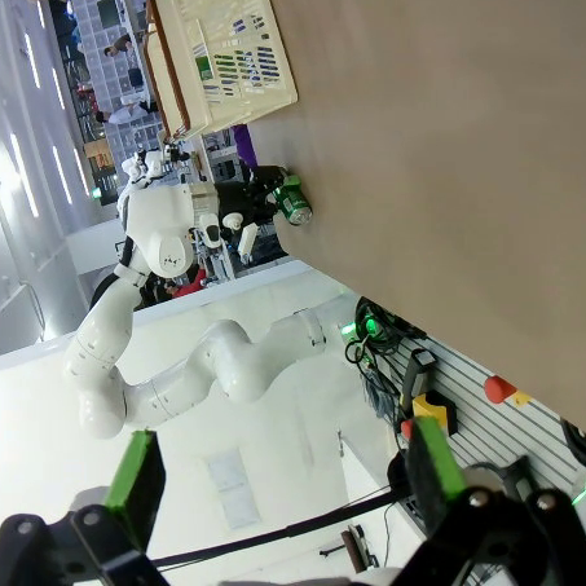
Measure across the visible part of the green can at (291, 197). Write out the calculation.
True size: about 9.0 cm
Opposite edges: (284, 183), (304, 223)
Size in the image = sqrt((304 - 284)^2 + (223 - 183)^2) = 45 px
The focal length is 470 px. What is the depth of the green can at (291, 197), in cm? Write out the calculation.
Depth = focal length * true size / size in the image = 470 * 9.0 / 45 = 94.0 cm
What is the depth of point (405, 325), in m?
0.915
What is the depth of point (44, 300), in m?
4.163
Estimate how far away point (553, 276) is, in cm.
34.5
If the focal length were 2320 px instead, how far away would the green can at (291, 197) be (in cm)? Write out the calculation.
Depth = focal length * true size / size in the image = 2320 * 9.0 / 45 = 464.0 cm
